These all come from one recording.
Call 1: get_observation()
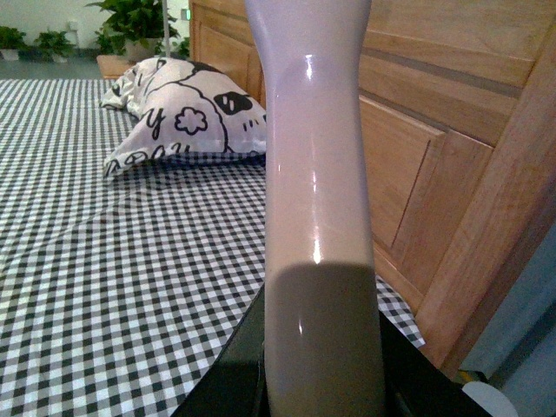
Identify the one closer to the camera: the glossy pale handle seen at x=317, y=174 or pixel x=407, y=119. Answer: glossy pale handle seen at x=317, y=174
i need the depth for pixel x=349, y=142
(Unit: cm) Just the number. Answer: 8.2
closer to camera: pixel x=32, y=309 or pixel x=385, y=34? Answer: pixel x=32, y=309
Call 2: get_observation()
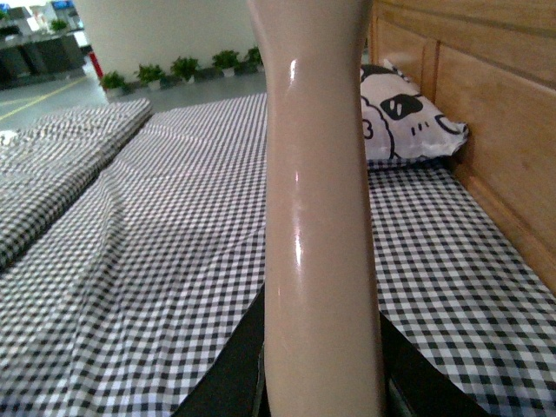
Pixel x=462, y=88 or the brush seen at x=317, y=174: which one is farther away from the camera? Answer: pixel x=462, y=88
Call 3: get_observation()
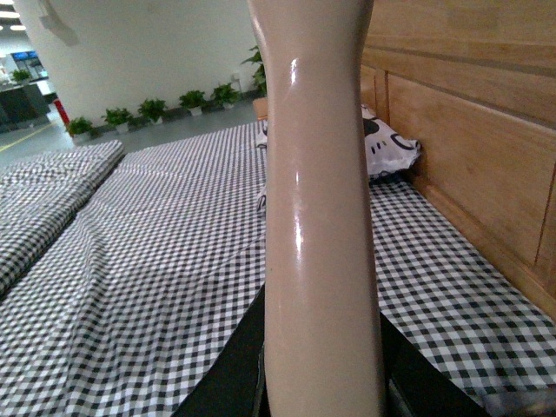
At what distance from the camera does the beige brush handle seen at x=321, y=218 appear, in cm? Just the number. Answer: 7.6
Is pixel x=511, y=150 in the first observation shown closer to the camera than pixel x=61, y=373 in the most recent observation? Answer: No.
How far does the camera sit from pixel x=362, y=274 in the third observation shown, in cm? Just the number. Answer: 7.2
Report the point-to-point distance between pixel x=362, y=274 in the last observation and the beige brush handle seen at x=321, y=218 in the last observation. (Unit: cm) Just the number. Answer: 1.5
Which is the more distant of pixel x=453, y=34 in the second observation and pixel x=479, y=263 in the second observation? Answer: pixel x=453, y=34 in the second observation
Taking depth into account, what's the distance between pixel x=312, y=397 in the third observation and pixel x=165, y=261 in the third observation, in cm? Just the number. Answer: 74.9
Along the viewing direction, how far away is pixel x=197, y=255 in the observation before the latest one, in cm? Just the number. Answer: 66.8
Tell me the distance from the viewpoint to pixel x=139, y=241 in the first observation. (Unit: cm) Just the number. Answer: 54.4
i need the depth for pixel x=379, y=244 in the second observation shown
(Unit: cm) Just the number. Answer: 60.2
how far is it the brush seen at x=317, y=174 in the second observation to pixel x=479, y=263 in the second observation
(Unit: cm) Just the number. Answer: 55.1
